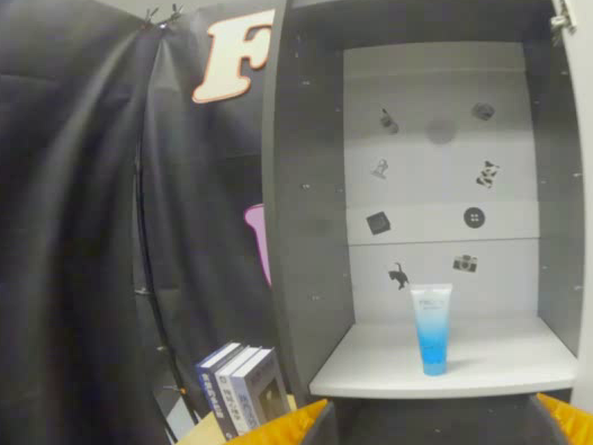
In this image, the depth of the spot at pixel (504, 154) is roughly 0.583 m.
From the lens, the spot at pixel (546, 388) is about 0.301 m away.
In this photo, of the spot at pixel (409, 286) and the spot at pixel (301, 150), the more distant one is the spot at pixel (409, 286).
